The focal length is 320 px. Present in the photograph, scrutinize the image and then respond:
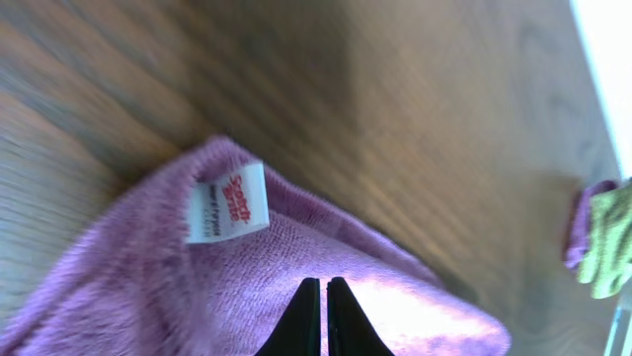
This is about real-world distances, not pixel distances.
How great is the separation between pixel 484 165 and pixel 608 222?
11.29 inches

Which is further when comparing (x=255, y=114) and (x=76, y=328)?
(x=255, y=114)

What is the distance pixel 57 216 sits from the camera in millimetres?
107

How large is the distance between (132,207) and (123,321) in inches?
1.65

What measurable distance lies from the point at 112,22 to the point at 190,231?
3.07 inches

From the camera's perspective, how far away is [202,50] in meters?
0.127

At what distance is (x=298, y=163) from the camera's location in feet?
0.526

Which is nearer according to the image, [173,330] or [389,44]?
[173,330]

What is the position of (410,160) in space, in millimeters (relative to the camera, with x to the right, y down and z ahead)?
(60, -12, 212)

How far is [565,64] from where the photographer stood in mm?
349

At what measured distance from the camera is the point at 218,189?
0.419 feet

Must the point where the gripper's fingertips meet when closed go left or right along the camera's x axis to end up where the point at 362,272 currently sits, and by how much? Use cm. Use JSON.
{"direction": "right", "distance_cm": 2.6}

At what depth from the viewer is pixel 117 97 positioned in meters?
0.112

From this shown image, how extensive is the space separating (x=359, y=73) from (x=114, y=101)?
119 millimetres

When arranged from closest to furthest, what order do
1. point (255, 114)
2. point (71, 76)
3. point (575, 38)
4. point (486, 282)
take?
point (71, 76)
point (255, 114)
point (486, 282)
point (575, 38)

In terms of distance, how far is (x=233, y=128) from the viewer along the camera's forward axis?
0.453ft

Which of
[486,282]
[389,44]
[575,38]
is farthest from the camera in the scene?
[575,38]

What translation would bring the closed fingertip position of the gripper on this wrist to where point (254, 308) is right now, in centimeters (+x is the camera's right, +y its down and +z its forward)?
(-2.9, 2.5, 5.1)

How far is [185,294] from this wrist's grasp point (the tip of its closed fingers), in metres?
0.059

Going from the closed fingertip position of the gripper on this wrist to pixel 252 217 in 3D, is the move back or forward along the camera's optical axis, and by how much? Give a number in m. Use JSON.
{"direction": "forward", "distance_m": 0.032}

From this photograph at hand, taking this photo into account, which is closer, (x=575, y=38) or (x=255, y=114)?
(x=255, y=114)

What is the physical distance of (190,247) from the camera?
0.406 feet

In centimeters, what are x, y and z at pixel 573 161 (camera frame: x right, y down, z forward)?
(32.8, -2.2, 40.9)

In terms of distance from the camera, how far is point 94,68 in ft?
0.351

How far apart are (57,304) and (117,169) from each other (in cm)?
4.8

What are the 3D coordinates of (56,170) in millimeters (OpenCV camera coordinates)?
(-87, -3, 105)

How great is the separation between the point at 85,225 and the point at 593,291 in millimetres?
592
